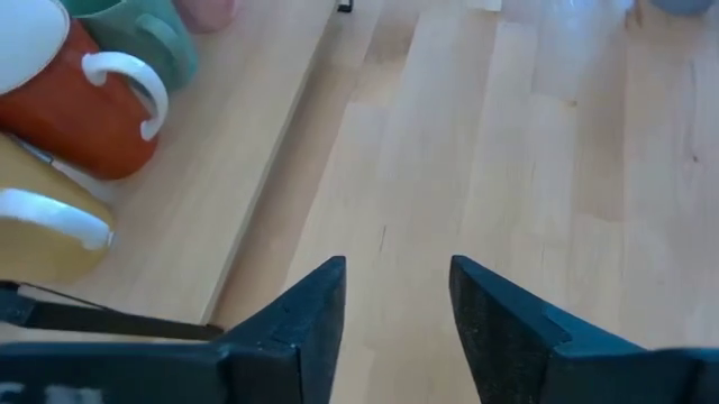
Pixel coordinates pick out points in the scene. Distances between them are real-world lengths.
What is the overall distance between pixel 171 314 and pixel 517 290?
27.1cm

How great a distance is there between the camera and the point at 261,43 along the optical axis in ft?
1.224

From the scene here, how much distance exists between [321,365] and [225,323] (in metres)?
0.270

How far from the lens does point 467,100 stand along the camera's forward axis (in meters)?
0.385

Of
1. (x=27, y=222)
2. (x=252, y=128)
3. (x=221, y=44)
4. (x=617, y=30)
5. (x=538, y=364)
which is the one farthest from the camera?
(x=617, y=30)

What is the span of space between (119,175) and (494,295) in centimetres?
34.0

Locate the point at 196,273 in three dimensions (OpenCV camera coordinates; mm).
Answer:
(-131, 53, 285)

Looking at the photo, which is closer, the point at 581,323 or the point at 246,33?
the point at 581,323

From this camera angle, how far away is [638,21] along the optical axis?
1.359ft

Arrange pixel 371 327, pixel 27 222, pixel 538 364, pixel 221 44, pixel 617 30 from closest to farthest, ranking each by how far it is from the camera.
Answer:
pixel 538 364 < pixel 27 222 < pixel 371 327 < pixel 221 44 < pixel 617 30

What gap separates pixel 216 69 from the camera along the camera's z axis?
362 millimetres

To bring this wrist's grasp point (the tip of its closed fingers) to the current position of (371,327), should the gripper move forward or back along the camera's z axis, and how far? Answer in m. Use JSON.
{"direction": "forward", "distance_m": 0.194}

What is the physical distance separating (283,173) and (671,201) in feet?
1.196

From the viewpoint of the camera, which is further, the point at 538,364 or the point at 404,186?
the point at 404,186

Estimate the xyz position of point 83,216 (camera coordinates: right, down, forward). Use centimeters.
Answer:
(-16.6, 0.6, 21.4)

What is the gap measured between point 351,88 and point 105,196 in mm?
259

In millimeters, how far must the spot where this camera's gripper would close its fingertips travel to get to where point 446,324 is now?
216

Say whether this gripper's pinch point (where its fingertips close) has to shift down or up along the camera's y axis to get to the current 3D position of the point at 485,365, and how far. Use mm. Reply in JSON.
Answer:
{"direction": "down", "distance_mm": 17}

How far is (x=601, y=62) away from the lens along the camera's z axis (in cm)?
39.5

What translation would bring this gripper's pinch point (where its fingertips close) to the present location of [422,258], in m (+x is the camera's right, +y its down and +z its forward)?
(0.043, 0.028, 0.213)

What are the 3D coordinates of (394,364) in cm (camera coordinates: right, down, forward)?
(2.6, 12.8, 29.1)

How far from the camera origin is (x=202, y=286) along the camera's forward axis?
28.1 centimetres

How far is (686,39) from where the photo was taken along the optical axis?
400 mm

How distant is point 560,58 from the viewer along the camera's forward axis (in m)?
0.400

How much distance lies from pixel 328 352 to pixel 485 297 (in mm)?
37

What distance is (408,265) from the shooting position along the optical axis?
32.1cm

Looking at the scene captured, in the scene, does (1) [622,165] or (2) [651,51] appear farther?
(2) [651,51]
